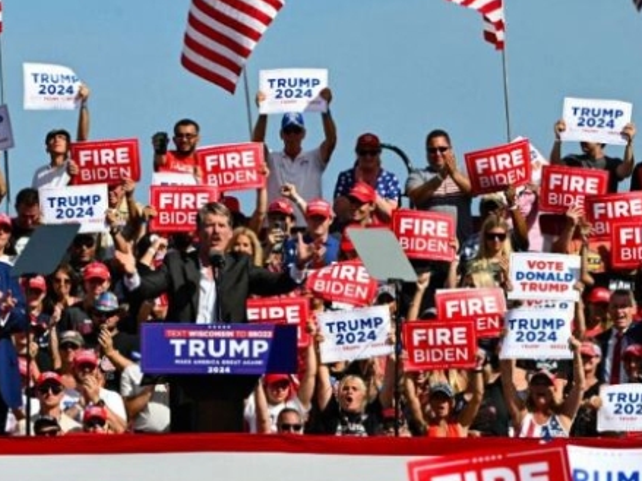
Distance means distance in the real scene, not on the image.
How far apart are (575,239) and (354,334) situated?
371 centimetres

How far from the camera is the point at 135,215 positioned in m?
22.7

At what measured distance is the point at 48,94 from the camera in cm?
2412

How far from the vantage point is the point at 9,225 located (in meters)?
19.6

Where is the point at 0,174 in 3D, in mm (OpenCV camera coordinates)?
(-2727, -561, 24138)

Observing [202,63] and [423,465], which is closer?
[423,465]

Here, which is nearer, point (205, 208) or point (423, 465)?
point (423, 465)

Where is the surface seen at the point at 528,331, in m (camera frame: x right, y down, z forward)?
(1.46, 0.64, 20.11)

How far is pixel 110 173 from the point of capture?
908 inches

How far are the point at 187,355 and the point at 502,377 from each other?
3.82 metres

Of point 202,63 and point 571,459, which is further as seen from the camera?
point 202,63

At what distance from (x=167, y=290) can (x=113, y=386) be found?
2571 mm

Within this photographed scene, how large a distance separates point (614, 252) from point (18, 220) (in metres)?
4.78

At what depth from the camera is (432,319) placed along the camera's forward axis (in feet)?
67.1

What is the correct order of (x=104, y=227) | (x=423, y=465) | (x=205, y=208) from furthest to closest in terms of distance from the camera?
(x=104, y=227)
(x=205, y=208)
(x=423, y=465)

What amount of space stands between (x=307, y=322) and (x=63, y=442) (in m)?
3.27

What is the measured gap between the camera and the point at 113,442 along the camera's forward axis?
1691 centimetres

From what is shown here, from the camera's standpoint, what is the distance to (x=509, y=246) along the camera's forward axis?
22142 millimetres

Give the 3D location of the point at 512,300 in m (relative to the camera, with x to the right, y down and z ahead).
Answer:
(1.42, 0.44, 21.13)

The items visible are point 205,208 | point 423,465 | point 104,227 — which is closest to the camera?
point 423,465

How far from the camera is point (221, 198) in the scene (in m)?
23.5

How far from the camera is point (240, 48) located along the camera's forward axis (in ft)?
83.3

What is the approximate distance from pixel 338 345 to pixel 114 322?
1924mm
